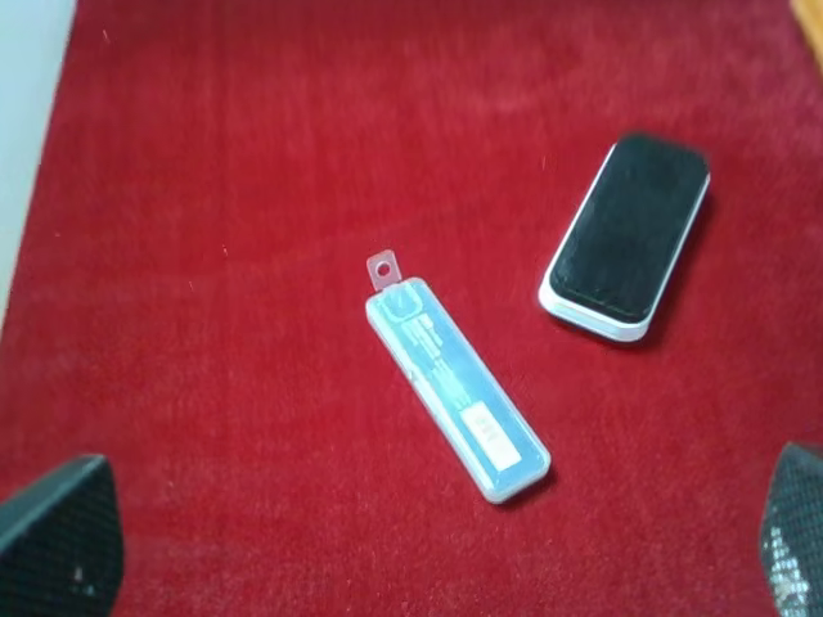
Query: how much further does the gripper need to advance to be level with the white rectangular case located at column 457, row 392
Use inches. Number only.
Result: 9.4
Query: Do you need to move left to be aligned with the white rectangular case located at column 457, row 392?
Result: No
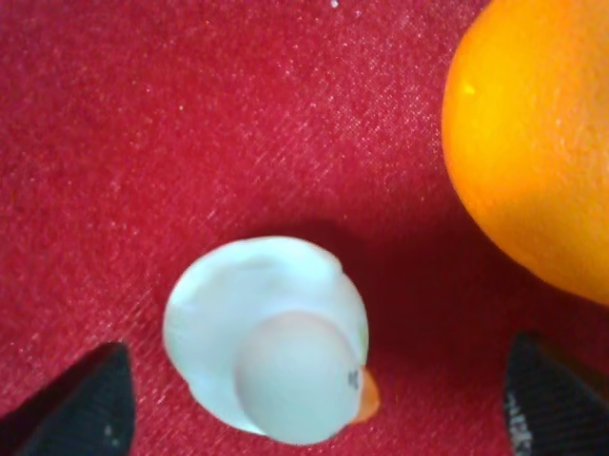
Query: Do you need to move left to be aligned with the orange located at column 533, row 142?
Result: No
